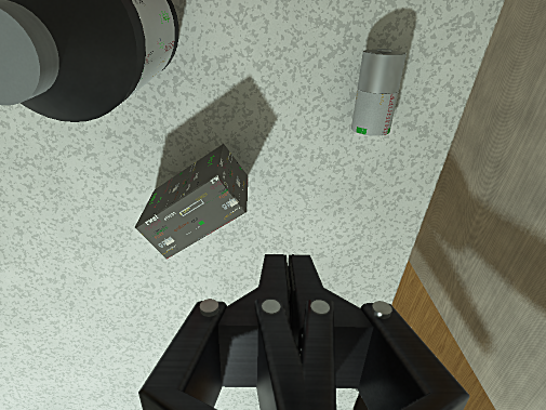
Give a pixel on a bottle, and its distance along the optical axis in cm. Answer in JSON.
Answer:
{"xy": [58, 34], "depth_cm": 12.3}

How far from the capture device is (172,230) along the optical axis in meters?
0.24

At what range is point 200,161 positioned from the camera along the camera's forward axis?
26.8cm

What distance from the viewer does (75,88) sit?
0.448ft

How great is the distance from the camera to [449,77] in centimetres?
25.6

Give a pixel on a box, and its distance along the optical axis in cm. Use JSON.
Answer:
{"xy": [195, 202], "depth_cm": 23.0}

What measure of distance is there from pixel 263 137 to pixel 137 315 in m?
0.22

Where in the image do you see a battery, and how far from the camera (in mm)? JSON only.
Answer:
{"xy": [377, 91], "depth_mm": 233}

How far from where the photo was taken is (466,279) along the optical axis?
751mm

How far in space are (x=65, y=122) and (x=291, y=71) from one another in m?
0.17

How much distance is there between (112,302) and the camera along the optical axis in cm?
34.3

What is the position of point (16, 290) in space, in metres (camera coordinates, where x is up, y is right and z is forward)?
(-0.081, -0.243, 0.331)

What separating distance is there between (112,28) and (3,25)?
4.0cm

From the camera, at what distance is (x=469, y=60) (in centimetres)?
25.1

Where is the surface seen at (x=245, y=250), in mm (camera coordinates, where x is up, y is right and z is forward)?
(-40, -24, 319)

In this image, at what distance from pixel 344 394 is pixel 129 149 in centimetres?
36.2

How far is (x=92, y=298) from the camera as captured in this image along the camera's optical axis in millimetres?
339
